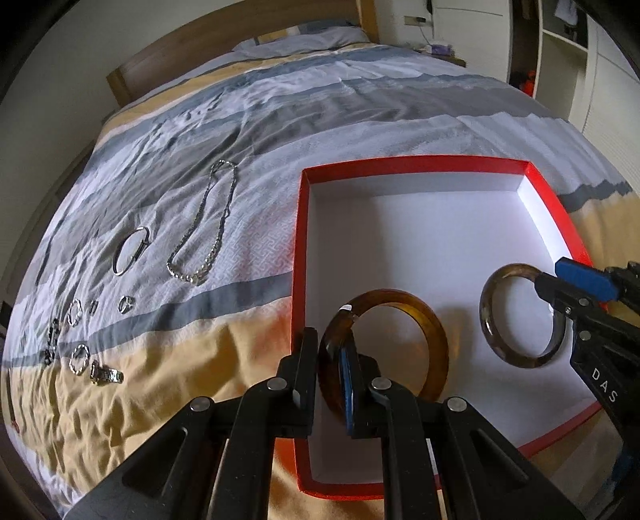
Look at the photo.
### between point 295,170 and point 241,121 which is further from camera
It's point 241,121.

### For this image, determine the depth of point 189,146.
Roughly 0.358 metres.

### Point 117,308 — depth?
Point 117,308 sits about 0.182 metres away.

